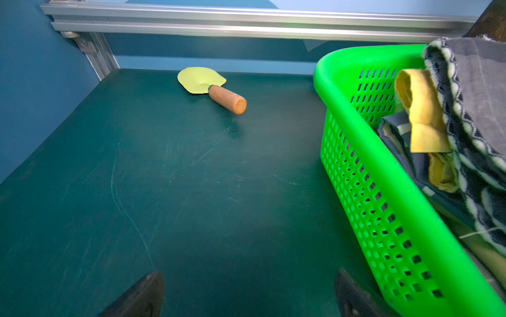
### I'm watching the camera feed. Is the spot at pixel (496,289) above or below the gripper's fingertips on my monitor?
below

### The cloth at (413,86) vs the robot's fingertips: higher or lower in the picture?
higher

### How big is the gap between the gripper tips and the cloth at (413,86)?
0.200 metres

